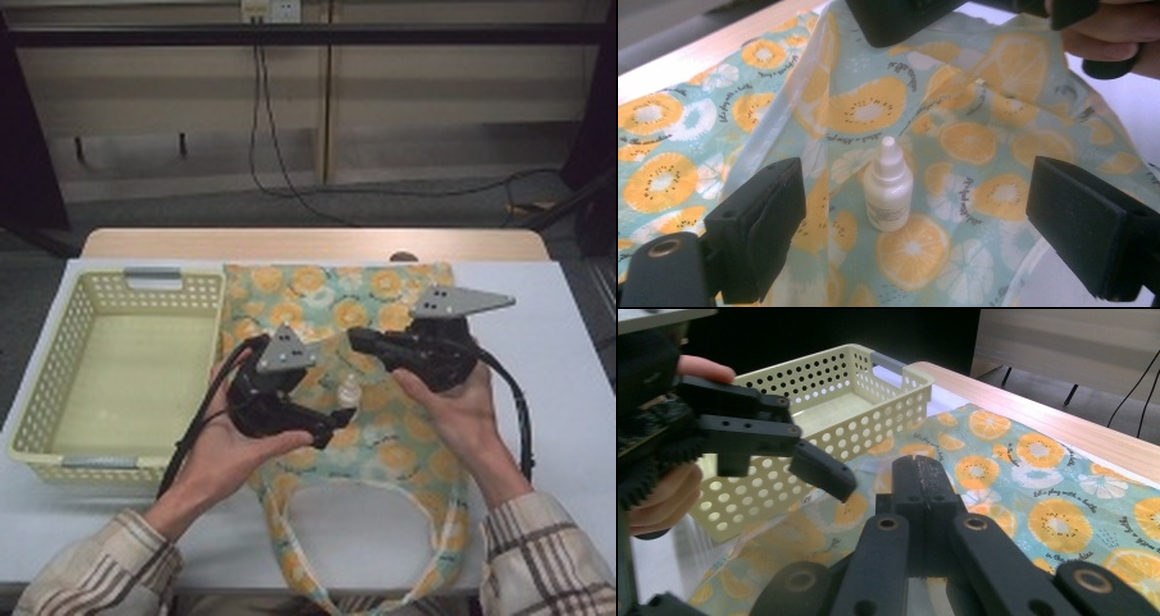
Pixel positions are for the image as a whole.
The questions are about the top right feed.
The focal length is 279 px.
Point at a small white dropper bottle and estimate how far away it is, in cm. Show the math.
Pixel: (888, 186)
Endpoints: (862, 184), (912, 184)
Size in pixels = 912 - 862 = 50 px
Actual size ≈ 2.9 cm
Distance = focal length · actual size / size in pixels = 279 · 2.9 / 50 = 16.2 cm
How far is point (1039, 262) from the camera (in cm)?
17.9
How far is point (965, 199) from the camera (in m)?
0.207
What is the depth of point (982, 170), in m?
0.222
